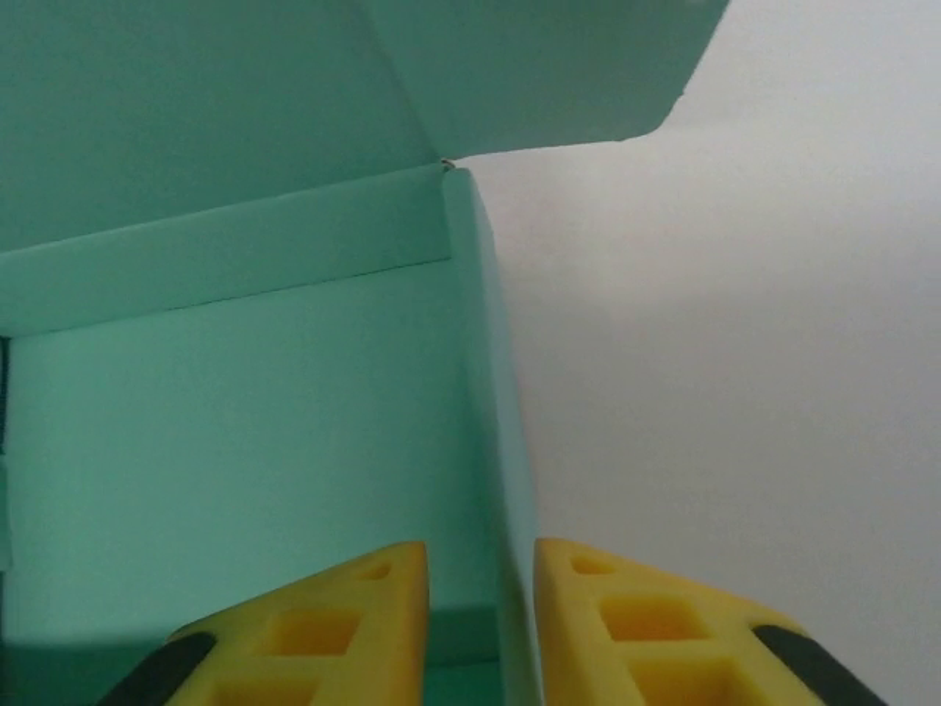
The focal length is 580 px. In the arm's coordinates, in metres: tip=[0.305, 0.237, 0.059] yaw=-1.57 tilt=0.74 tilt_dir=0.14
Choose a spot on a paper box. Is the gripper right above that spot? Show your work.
Paper box: at (262, 389)
Going straight down, the gripper lands at: (503, 552)
Error right in the picture ~ -0.061 m
Error up in the picture ~ 0.040 m
Picture right, in the arm's axes = (cos(yaw), sin(yaw)) = (cos(-1.57), sin(-1.57)) = (0.001, -1.000)
Picture up, in the arm's axes = (-sin(yaw), cos(yaw)) = (1.000, 0.001)
Move = error right * picture right + error up * picture up = -0.061 * (0.001, -1.000) + 0.040 * (1.000, 0.001) = (0.040, 0.061) m
Target = tip + move = (0.305, 0.237) + (0.040, 0.061) = (0.345, 0.298) m
Distance to move = sqrt(0.040**2 + 0.061**2) = 0.073 m
Lined up (within 0.02 m)? 0.073 >= 0.02, so no
